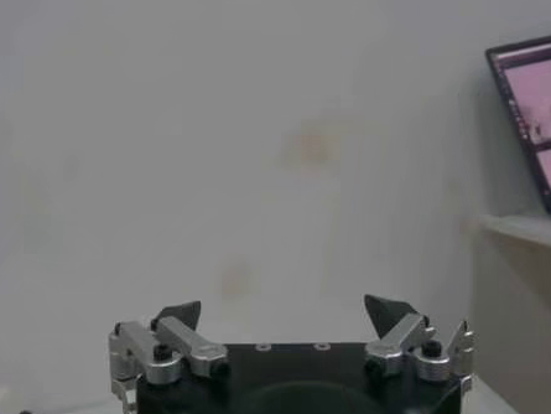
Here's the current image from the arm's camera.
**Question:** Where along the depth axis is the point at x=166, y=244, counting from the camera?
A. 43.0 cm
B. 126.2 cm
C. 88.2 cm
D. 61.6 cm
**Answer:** D

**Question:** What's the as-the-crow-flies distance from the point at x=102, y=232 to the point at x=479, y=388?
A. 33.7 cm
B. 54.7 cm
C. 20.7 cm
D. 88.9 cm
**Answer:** B

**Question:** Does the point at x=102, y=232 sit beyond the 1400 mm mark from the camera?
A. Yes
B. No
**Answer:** B

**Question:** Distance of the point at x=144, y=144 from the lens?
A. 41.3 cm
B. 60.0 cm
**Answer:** B

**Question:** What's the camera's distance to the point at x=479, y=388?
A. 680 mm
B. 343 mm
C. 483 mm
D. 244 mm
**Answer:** C

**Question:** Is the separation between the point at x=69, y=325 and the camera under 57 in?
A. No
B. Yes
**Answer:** B

